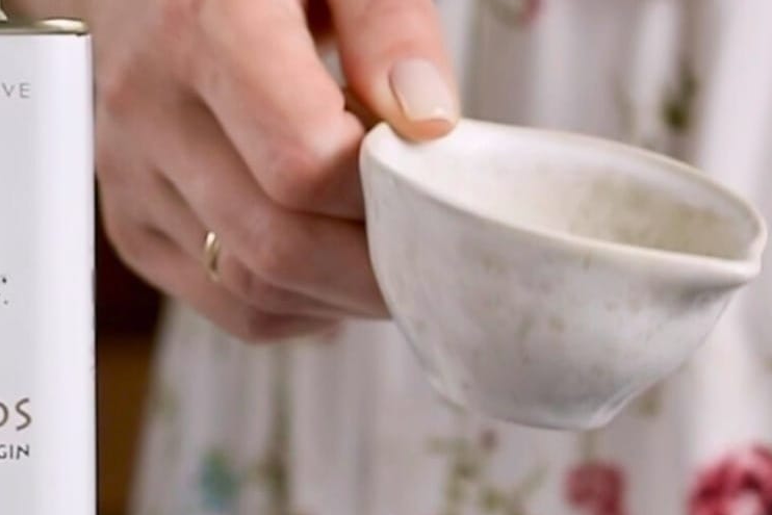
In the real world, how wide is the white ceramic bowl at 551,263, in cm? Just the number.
7.7

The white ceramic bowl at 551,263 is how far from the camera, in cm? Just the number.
80.0

